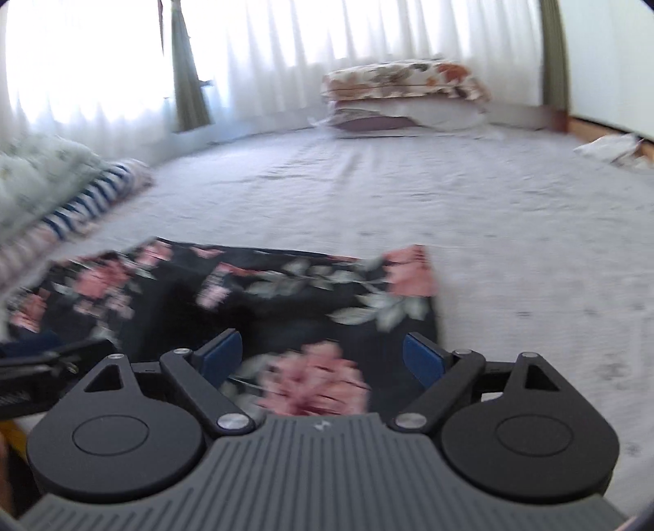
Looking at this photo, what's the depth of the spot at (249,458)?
about 1.8 inches

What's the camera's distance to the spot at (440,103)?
about 41.9 inches

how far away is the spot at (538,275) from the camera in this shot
about 10.7 inches

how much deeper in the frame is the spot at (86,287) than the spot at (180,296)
about 2.1 inches

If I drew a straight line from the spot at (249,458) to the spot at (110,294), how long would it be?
about 14.9 inches

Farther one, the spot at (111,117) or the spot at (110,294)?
the spot at (111,117)

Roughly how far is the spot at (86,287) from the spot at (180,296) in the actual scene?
about 7.8 inches

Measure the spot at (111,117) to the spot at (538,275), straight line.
about 67.6 inches

